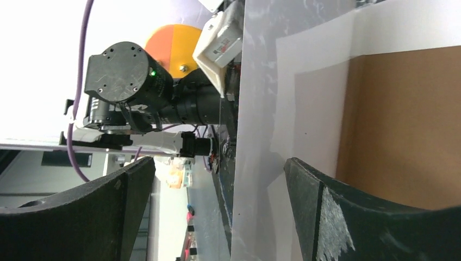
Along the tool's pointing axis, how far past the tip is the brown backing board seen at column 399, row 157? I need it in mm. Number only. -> 27
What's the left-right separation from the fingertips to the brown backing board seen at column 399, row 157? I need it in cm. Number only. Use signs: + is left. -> -15.1
